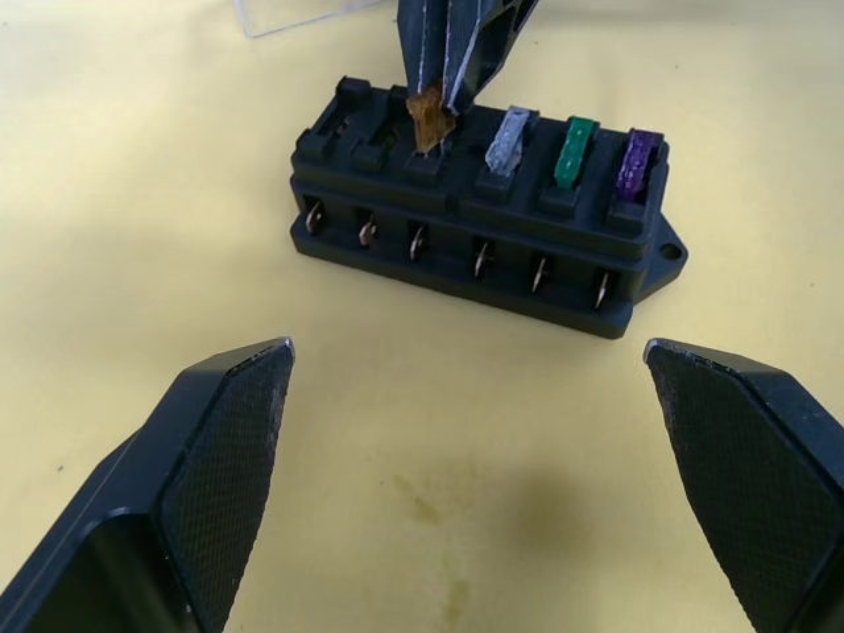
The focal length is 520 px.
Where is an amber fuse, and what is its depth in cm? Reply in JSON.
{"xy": [429, 119], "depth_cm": 12.1}
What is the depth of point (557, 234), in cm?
11.8
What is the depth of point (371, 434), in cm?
12.0
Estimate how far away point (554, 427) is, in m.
0.118
